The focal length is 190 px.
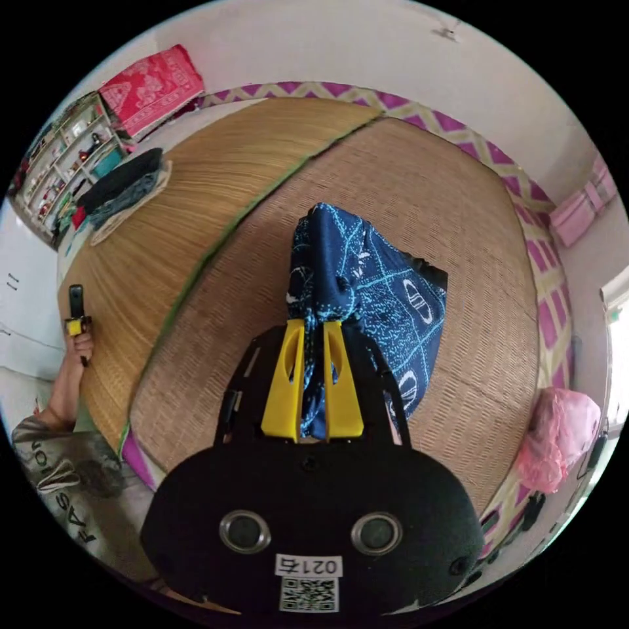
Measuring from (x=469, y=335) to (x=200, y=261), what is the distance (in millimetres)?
631

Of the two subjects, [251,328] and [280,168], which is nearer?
[251,328]

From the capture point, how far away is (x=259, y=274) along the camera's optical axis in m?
0.37

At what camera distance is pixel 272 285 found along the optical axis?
0.36 meters

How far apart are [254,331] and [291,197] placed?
14.62 inches

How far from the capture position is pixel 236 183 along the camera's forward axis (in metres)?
0.45

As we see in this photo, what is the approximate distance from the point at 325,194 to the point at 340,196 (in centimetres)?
4.0

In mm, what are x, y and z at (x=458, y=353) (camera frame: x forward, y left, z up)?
(324, -294, -65)

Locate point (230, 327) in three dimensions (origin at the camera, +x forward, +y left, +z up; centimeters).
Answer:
(33.5, 16.9, -1.0)

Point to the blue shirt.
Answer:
(366, 295)

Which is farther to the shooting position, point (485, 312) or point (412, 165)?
point (412, 165)

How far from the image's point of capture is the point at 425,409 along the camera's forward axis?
293 millimetres

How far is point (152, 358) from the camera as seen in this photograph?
312 millimetres

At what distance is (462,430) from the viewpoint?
0.28m

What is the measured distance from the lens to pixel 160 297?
341mm

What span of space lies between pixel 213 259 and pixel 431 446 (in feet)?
1.97

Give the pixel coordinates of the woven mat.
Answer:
(215, 308)

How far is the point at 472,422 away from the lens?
280 millimetres
